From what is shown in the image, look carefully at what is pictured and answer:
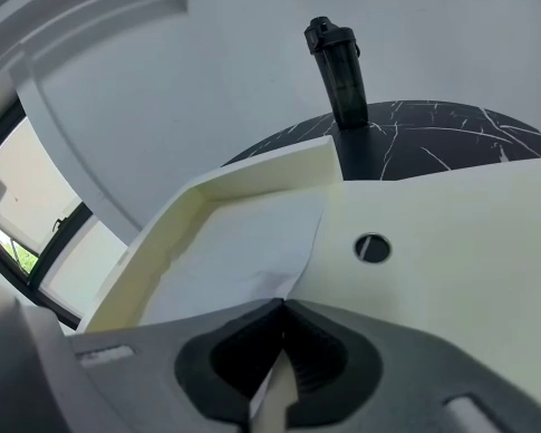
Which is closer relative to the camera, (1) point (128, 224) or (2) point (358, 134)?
(2) point (358, 134)

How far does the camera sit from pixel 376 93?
453 millimetres

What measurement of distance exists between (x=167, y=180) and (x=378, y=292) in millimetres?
1060

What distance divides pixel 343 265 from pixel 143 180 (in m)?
1.038

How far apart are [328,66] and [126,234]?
43.19 inches

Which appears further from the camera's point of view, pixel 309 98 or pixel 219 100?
pixel 219 100

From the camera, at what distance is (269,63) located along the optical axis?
626mm

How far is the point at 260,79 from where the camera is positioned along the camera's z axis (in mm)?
723

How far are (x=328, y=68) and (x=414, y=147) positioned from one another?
0.681 ft

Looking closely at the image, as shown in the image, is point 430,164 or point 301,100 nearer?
point 430,164

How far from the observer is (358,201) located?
0.501 feet

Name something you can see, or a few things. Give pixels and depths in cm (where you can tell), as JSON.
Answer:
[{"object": "tall dark bottle", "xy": [338, 70], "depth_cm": 23.2}, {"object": "big pale yellow card folder", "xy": [477, 238]}, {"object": "small round button", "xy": [372, 247], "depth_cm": 11.7}]

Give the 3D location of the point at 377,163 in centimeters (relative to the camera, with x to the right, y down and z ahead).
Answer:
(13.8, -6.9, 18.9)

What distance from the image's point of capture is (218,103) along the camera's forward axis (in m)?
0.937

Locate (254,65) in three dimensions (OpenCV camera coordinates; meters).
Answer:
(-0.087, -0.757, 0.677)

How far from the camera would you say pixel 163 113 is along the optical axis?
2.523 feet

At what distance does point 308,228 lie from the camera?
0.494 feet

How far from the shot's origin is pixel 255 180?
19.6 centimetres
